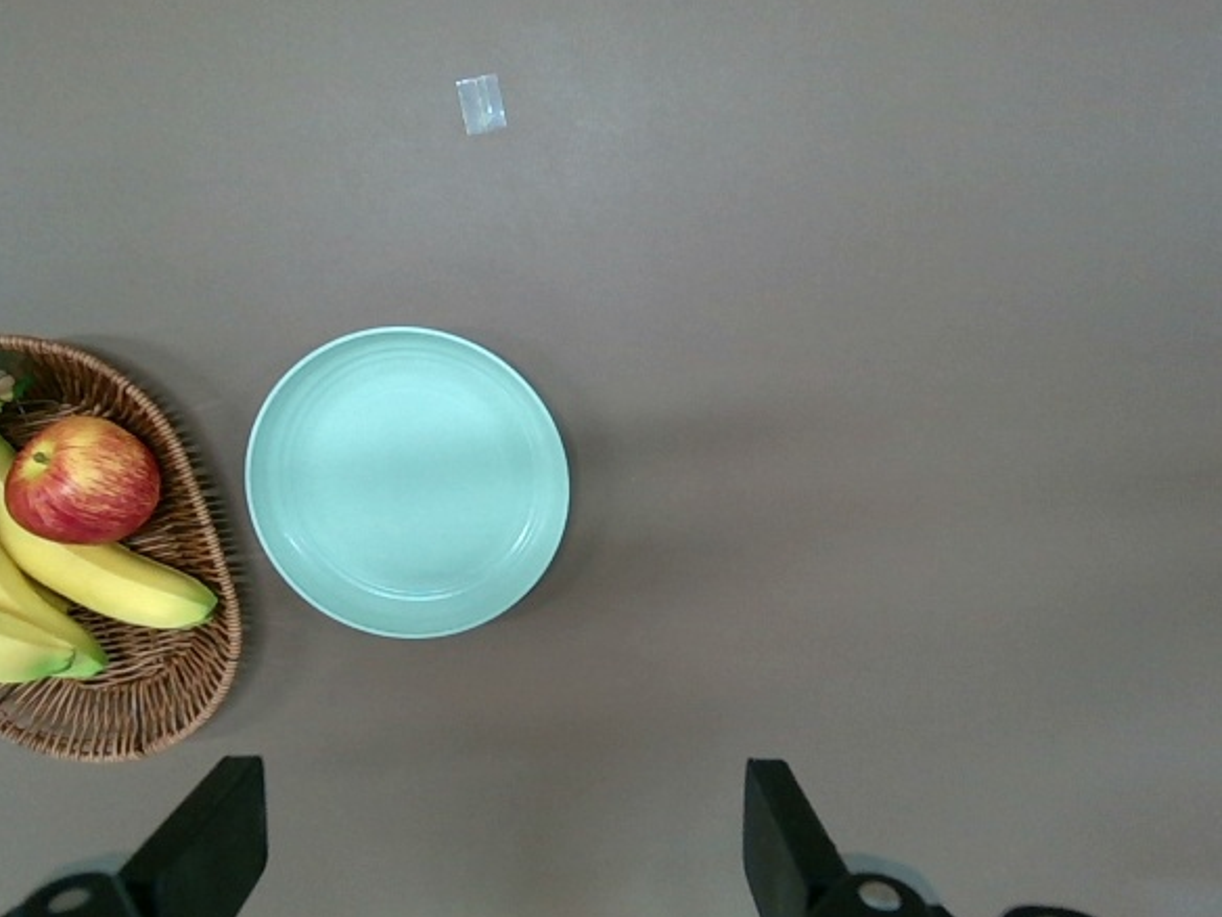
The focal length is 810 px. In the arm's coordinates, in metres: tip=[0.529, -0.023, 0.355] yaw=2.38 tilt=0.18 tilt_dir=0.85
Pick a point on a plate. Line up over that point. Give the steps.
Plate: pixel (411, 480)
Spot straight below the gripper: (536, 421)
Gap right in the picture: about -0.082 m
Gap up in the picture: about -0.038 m
Picture right, in the arm's axes = (cos(yaw), sin(yaw)) = (cos(2.38), sin(2.38)) = (-0.724, 0.690)
Picture up, in the arm's axes = (-sin(yaw), cos(yaw)) = (-0.690, -0.724)
Move = gap right * picture right + gap up * picture up = -0.082 * (-0.724, 0.690) + (-0.038) * (-0.690, -0.724) = (0.086, -0.029) m
Target = tip + move = (0.529, -0.023) + (0.086, -0.029) = (0.615, -0.052) m
Distance to move = sqrt(0.086^2 + (-0.029)^2) = 0.091 m
Already lined up (within 0.02 m)? 0.091 >= 0.02, so no
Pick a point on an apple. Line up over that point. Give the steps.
Apple: pixel (84, 480)
Spot straight below the gripper: (536, 421)
Gap right in the picture: about -0.252 m
Gap up in the picture: about -0.015 m
Picture right, in the arm's axes = (cos(yaw), sin(yaw)) = (cos(2.38), sin(2.38)) = (-0.724, 0.690)
Picture up, in the arm's axes = (-sin(yaw), cos(yaw)) = (-0.690, -0.724)
Move = gap right * picture right + gap up * picture up = -0.252 * (-0.724, 0.690) + (-0.015) * (-0.690, -0.724) = (0.193, -0.163) m
Target = tip + move = (0.529, -0.023) + (0.193, -0.163) = (0.722, -0.186) m
Distance to move = sqrt(0.193^2 + (-0.163)^2) = 0.253 m
Already lined up (within 0.02 m)? 0.253 >= 0.02, so no
